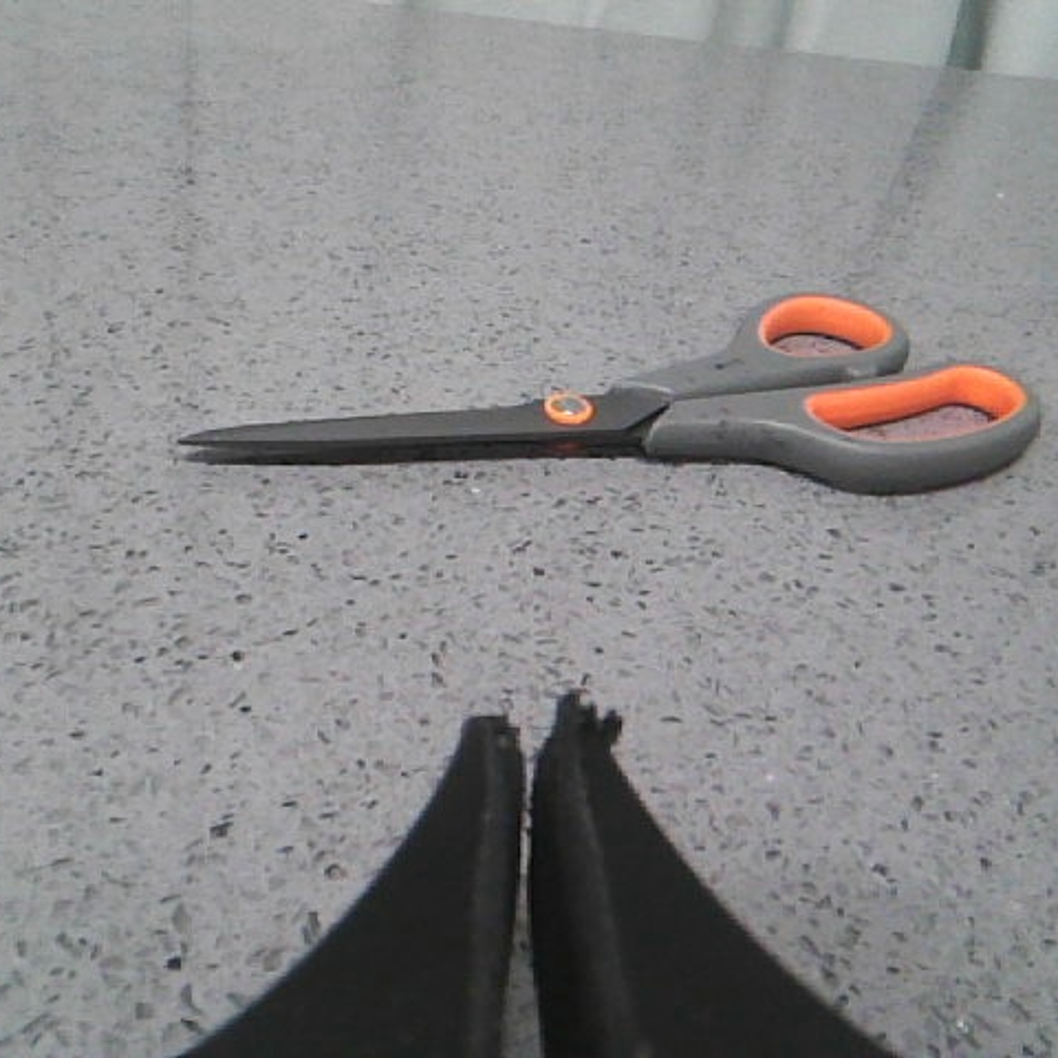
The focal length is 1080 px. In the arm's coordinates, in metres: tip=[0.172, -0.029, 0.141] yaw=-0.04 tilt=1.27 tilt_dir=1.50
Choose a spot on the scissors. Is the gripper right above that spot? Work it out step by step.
Scissors: pixel (710, 406)
Going straight down, the gripper lands at: (490, 982)
Offset right in the image ≈ 0.046 m
Offset up in the image ≈ 0.133 m
Image right, in the arm's axes = (cos(yaw), sin(yaw)) = (cos(-0.04), sin(-0.04)) = (0.999, -0.040)
Image up, in the arm's axes = (-sin(yaw), cos(yaw)) = (0.040, 0.999)
Move = offset right × image right + offset up × image up = 0.046 × (0.999, -0.040) + 0.133 × (0.040, 0.999) = (0.051, 0.131) m
New position = tip + move = (0.172, -0.029) + (0.051, 0.131) = (0.223, 0.102) m
Length of the move = √(0.051² + 0.131²) = 0.141 m
Lined up (within 0.02 m)? 0.141 ≥ 0.02, so no
